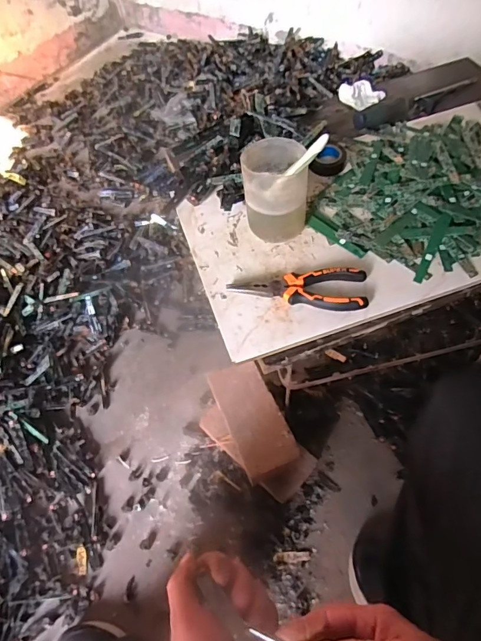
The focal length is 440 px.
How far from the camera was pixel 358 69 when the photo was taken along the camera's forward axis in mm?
1291

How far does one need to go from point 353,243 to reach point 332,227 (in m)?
0.036

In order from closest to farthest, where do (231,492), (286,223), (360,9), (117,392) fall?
(286,223) < (231,492) < (117,392) < (360,9)

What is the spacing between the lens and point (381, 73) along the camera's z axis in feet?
4.207

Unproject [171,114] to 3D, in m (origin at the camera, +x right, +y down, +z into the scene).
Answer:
(-0.214, -0.637, 1.350)

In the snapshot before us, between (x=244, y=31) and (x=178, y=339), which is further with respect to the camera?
(x=244, y=31)

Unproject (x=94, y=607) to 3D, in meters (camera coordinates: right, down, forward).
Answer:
(-0.241, 0.473, 0.720)

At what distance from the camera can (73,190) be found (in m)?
1.243

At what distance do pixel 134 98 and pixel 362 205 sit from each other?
1122 mm

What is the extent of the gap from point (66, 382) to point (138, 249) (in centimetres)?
37.0

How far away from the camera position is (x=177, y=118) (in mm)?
1342

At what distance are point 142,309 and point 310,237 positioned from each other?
0.582 m

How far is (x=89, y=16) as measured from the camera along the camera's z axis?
150.3 cm

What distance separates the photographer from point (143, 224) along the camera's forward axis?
112.8 centimetres

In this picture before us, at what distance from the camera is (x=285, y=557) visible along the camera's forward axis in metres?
0.737

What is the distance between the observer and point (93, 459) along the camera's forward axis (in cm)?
84.6

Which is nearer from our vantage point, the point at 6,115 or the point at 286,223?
the point at 286,223

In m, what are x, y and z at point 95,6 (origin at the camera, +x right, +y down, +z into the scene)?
(-0.501, -1.082, 1.505)

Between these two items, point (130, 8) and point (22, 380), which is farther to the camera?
point (130, 8)

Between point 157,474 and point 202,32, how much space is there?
1.455 meters

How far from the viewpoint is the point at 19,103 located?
142.9 cm

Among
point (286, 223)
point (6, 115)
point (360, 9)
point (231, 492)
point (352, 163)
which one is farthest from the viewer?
point (6, 115)

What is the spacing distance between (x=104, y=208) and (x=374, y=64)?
35.01 inches
